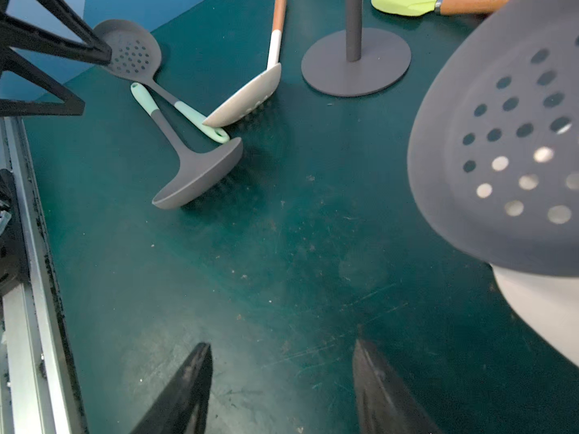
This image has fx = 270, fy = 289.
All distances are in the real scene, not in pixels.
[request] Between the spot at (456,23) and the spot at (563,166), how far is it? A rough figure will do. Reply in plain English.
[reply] Between the spot at (563,166) and the spot at (456,23), the distance is 377 millimeters.
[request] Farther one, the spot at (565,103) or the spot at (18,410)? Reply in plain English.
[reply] Comparing the spot at (565,103) with the spot at (18,410), the object at greater depth is the spot at (18,410).
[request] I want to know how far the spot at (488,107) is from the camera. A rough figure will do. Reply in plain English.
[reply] The camera is separated from the spot at (488,107) by 131 millimeters.
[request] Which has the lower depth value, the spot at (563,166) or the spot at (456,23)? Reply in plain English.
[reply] Depth-wise, of the spot at (563,166) and the spot at (456,23), the nearer is the spot at (563,166).
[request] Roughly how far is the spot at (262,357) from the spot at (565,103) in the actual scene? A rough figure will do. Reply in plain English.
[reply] distance from the spot at (262,357) to the spot at (565,103) is roughly 215 millimeters
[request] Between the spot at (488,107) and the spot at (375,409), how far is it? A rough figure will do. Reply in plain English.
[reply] In the real scene, the spot at (375,409) and the spot at (488,107) are separated by 130 millimeters, point to point.
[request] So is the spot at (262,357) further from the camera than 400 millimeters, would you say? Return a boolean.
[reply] False
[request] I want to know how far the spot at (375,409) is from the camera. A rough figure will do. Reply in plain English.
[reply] The distance from the camera to the spot at (375,409) is 84 millimeters.
